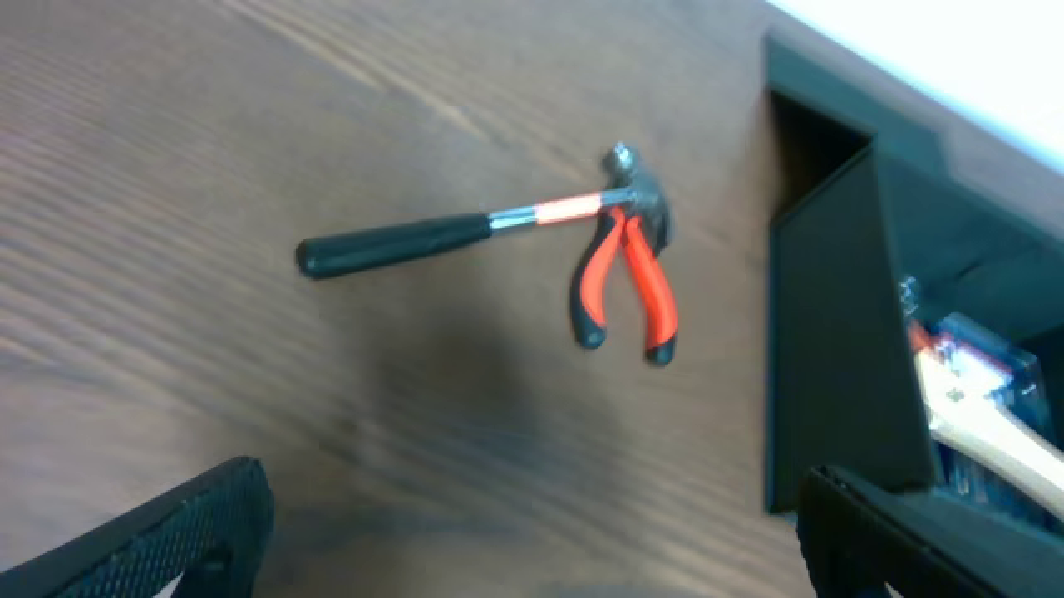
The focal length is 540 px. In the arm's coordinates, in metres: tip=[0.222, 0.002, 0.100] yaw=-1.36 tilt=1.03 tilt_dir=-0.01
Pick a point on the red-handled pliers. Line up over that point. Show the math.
Red-handled pliers: at (634, 225)
Spot straight below the gripper: (417, 551)
Gap right in the picture ≈ 0.090 m
Gap up in the picture ≈ 0.157 m
Picture right, in the arm's axes = (cos(yaw), sin(yaw)) = (cos(-1.36), sin(-1.36)) = (0.209, -0.978)
Picture up, in the arm's axes = (-sin(yaw), cos(yaw)) = (0.978, 0.209)
Move = gap right × picture right + gap up × picture up = 0.090 × (0.209, -0.978) + 0.157 × (0.978, 0.209) = (0.172, -0.055) m
Goal = tip + move = (0.222, 0.002) + (0.172, -0.055) = (0.394, -0.053) m
Distance to move = √(0.172² + (-0.055)²) = 0.181 m
Lined up already (within 0.02 m)? 0.181 ≥ 0.02, so no
